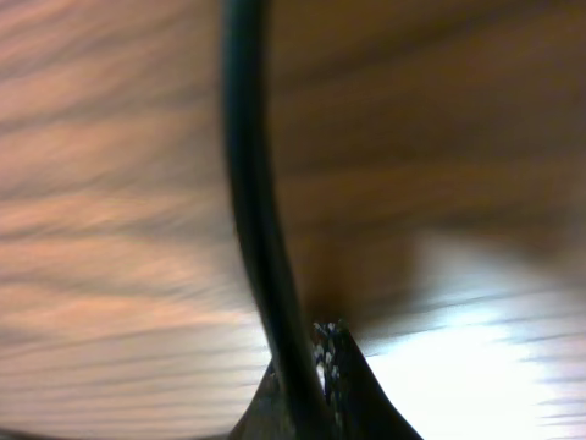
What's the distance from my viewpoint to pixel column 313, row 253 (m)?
about 0.091 metres
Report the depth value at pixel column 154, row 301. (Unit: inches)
about 4.2 inches
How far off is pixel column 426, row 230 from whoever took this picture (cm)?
about 8.3 centimetres
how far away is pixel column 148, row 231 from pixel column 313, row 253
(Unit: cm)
about 4.2 centimetres
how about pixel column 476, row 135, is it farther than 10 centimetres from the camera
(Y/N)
N
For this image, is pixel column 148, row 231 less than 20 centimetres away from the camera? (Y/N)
Y
